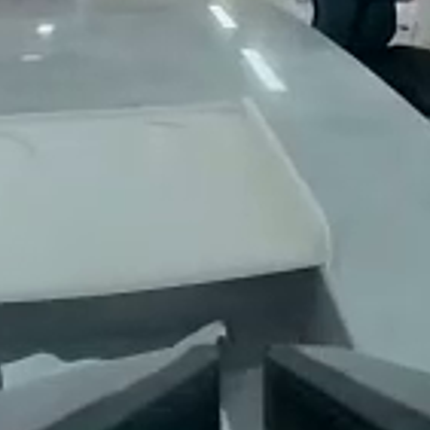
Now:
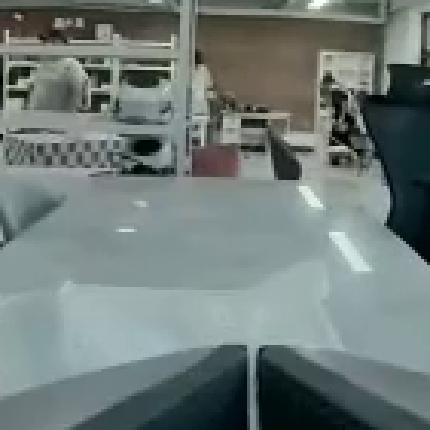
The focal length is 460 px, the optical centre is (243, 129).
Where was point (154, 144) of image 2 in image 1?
out of view
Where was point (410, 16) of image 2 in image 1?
out of view
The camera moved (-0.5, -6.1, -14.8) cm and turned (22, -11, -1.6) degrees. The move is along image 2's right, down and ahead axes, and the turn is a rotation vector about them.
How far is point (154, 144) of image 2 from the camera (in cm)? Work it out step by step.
Same point in image 1: out of view, so can't triangulate
Depth ≈ 263.6 cm
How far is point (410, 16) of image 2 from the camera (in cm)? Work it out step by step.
Same point in image 1: out of view, so can't triangulate
Depth ≈ 470.4 cm
